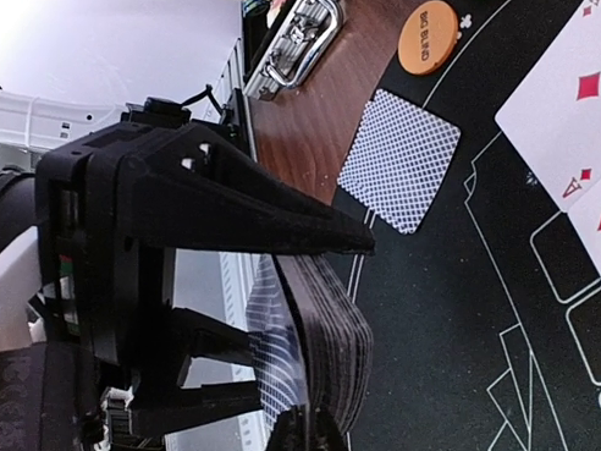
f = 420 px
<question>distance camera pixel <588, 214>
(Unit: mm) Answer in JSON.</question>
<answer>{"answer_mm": 131}</answer>
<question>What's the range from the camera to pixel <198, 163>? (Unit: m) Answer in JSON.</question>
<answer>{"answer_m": 0.130}</answer>
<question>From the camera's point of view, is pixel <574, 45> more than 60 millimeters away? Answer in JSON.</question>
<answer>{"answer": true}</answer>
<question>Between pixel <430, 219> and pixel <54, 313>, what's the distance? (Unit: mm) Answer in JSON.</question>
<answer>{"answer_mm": 178}</answer>
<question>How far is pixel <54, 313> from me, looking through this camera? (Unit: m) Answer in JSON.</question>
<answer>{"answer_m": 0.112}</answer>
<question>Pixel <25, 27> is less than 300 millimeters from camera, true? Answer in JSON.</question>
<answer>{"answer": false}</answer>
